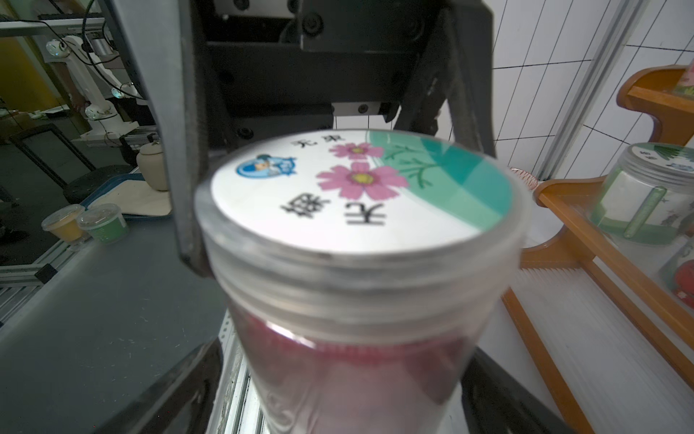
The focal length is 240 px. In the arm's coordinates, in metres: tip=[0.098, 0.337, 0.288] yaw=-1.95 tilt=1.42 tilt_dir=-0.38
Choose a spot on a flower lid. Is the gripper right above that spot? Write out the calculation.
Flower lid: pixel (348, 192)
Where the gripper would land: (338, 355)
Gap right in the image ≈ 0.003 m
Gap up in the image ≈ -0.003 m
Image right, in the arm's axes = (cos(yaw), sin(yaw)) = (cos(-1.95), sin(-1.95)) = (-0.370, -0.929)
Image up, in the arm's axes = (-sin(yaw), cos(yaw)) = (0.929, -0.370)
Move = gap right × image right + gap up × image up = 0.003 × (-0.370, -0.929) + (-0.003) × (0.929, -0.370) = (-0.004, -0.002) m
New position = tip + move = (0.098, 0.337) + (-0.004, -0.002) = (0.094, 0.335) m
Length of the move = √((-0.004)² + (-0.002)²) = 0.004 m
Lined up (within 0.02 m)? 0.004 < 0.02, so yes
